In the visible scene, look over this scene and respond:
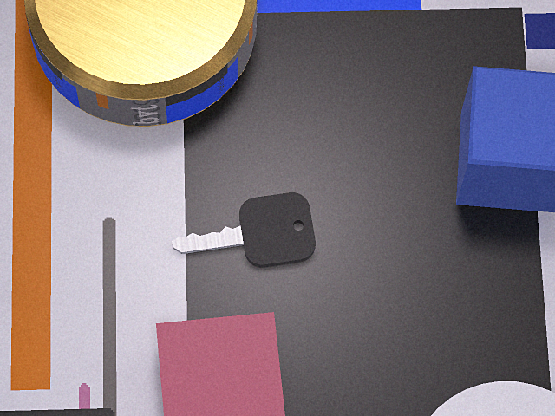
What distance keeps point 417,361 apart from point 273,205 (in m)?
0.08

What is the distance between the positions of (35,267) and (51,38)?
0.08 metres

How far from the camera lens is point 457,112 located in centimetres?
77.8

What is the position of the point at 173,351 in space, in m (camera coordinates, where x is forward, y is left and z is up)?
(0.717, 0.036, -0.049)

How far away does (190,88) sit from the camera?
2.451 ft

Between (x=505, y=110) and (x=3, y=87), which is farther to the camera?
(x=3, y=87)

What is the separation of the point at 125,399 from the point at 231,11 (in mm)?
145

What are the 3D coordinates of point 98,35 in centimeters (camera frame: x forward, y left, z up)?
(74.8, 6.4, 6.2)

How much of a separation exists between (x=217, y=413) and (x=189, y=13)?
0.483ft

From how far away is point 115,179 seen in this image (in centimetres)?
76.7

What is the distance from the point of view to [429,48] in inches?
30.97

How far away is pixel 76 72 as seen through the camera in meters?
0.74

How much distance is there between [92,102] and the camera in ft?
2.49

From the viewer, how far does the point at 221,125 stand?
0.78 meters

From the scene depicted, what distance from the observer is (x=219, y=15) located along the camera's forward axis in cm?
75.2

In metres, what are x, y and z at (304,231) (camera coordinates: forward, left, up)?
(0.758, -0.010, -0.009)

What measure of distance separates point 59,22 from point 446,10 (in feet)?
0.49

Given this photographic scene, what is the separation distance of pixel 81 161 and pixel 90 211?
2.0cm

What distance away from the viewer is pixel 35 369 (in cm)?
74.3

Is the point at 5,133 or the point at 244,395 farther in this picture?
the point at 5,133
